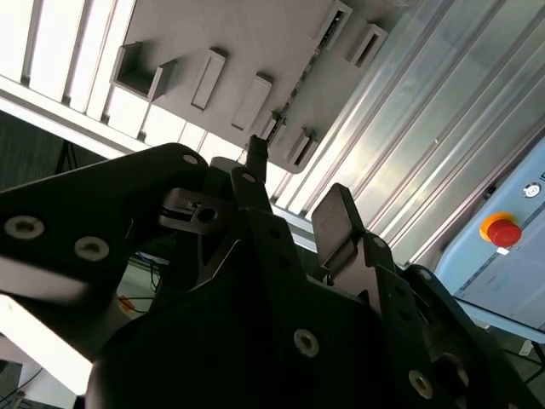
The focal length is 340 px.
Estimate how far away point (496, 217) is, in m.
0.35
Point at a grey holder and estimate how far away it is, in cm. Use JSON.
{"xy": [129, 77], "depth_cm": 30.5}
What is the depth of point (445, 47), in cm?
30.9
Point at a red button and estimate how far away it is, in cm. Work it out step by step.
Pixel: (504, 233)
Edge pixels: (496, 244), (512, 222)
Size in pixels = √((512 - 496)² + (244 - 222)²) = 27 px
Physical size ≈ 2.7 cm
Depth = focal length × physical size / size in pixels = 340 × 2.7 / 27 = 34.0 cm
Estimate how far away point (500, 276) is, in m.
0.40
